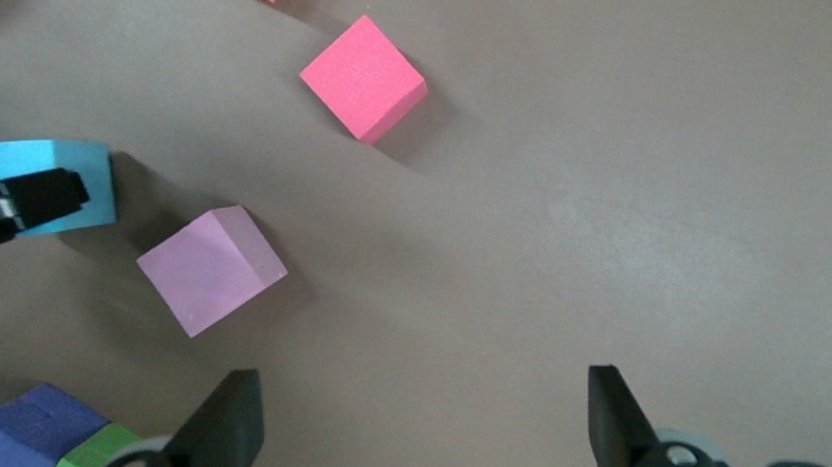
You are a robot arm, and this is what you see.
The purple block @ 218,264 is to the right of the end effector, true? nope
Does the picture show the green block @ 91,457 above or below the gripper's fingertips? The green block @ 91,457 appears below the gripper's fingertips in the picture.
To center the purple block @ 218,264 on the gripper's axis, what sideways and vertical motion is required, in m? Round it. It's 0.15m left and 0.02m down.
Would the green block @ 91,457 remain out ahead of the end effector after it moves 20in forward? nope
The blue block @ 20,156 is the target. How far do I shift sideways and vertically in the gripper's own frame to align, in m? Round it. Go 0.27m left and 0.05m up.
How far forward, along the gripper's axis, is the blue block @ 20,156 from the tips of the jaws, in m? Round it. Roughly 0.20m.
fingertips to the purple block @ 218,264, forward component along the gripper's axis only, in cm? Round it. I'd say 20cm.
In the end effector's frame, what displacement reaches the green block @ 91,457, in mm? Shift 239mm left, 156mm down and 194mm forward.
